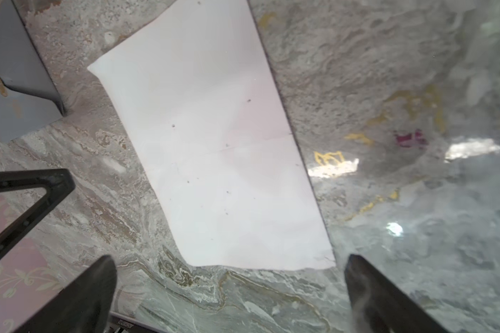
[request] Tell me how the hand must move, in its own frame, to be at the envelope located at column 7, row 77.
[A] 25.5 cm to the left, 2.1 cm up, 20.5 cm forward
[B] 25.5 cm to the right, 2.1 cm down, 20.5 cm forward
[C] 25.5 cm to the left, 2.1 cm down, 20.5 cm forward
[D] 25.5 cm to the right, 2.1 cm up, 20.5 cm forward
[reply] A
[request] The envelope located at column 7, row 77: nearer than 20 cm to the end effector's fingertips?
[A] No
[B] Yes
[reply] A
